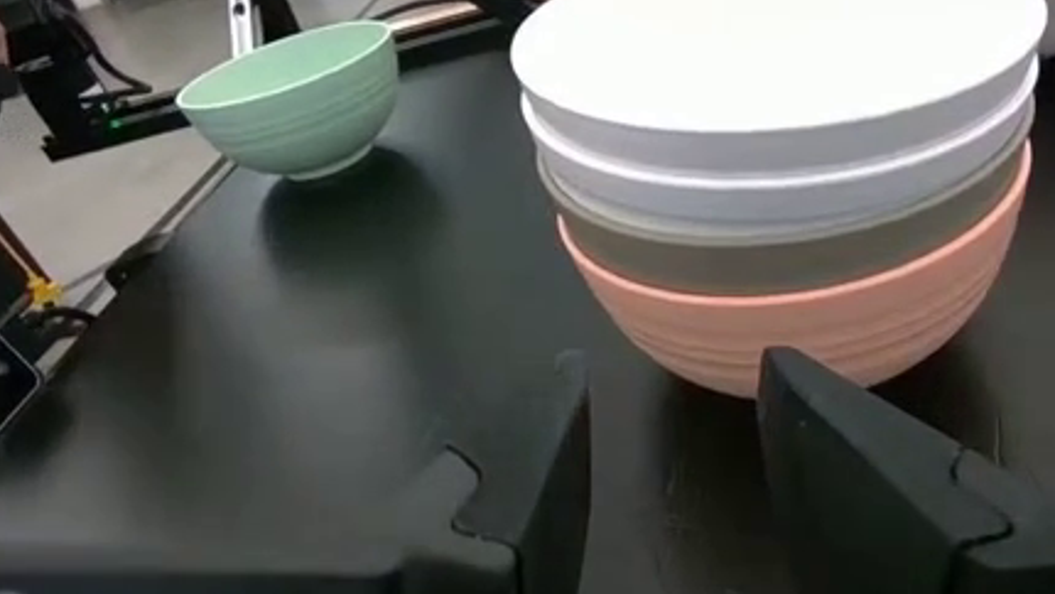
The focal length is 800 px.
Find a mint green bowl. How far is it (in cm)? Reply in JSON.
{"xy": [290, 106], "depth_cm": 48.8}
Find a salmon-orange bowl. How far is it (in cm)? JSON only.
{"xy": [869, 325], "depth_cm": 20.0}
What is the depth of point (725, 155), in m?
0.18
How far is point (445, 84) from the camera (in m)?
0.66
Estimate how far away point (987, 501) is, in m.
0.06
